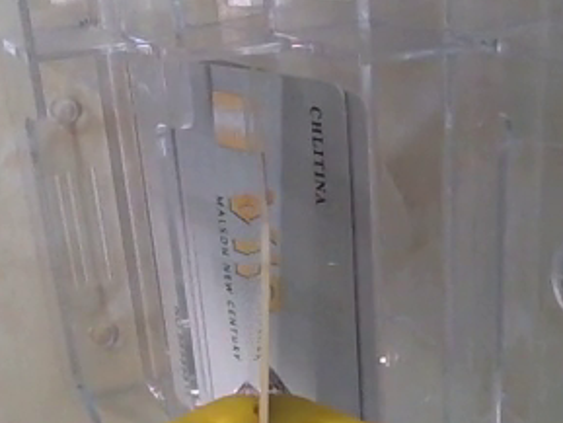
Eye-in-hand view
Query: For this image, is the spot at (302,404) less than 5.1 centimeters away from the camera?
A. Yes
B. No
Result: B.
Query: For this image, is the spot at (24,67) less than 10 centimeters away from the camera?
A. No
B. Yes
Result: A.
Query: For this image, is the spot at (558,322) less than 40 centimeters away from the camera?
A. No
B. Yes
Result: B.
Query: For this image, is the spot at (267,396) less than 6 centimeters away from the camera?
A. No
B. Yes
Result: A.
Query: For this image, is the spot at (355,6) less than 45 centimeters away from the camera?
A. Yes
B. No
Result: A.
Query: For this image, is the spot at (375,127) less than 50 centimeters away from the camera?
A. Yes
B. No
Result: A.
